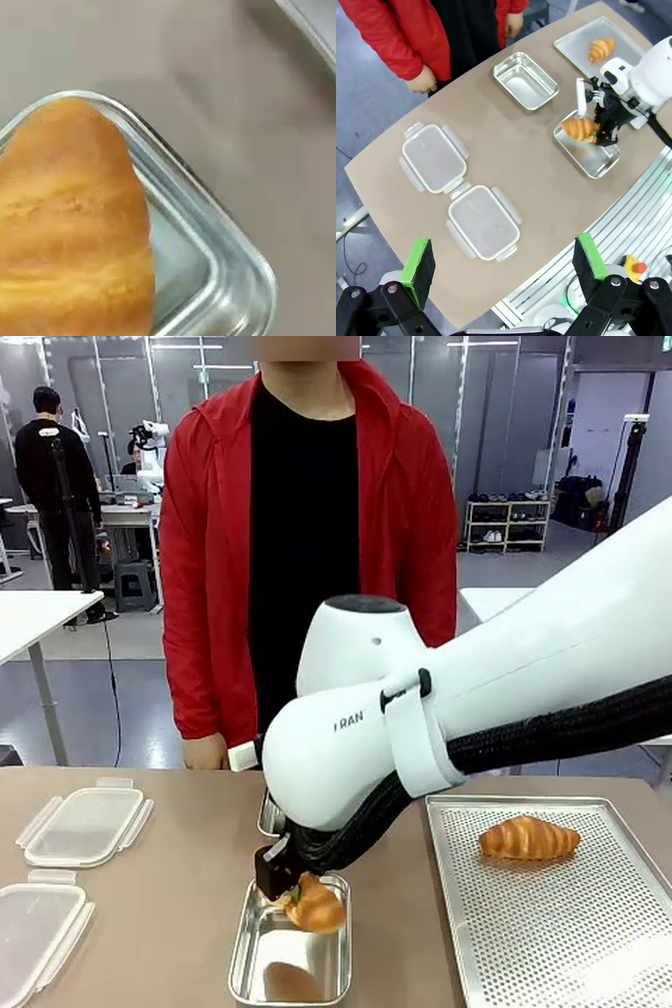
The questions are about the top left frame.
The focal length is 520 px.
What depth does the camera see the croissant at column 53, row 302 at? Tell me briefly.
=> 10.2 centimeters from the camera.
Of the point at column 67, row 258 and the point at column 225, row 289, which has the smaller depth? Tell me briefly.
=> The point at column 67, row 258 is nearer.
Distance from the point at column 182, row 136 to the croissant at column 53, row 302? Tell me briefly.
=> approx 14.9 centimeters
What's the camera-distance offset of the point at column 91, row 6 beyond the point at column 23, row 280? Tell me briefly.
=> My estimate is 12.9 centimeters.
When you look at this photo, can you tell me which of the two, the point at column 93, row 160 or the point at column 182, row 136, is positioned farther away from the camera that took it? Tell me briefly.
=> Farther: the point at column 182, row 136
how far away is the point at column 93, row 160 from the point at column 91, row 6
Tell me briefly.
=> I get 14.3 centimeters.
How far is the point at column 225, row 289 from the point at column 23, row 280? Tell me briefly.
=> Roughly 14.3 centimeters.
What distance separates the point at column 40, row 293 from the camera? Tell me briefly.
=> I'd say 10.2 centimeters.
